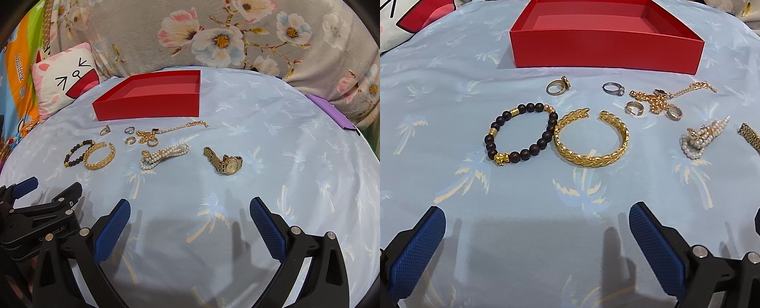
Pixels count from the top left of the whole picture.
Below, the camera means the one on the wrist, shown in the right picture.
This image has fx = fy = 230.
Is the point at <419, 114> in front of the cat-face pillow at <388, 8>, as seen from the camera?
Yes
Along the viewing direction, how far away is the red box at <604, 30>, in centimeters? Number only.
21.7
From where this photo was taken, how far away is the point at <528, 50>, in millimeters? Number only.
237
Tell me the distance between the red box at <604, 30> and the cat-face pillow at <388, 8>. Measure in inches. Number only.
19.3
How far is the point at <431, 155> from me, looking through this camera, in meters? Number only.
0.165
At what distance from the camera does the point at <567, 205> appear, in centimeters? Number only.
14.2
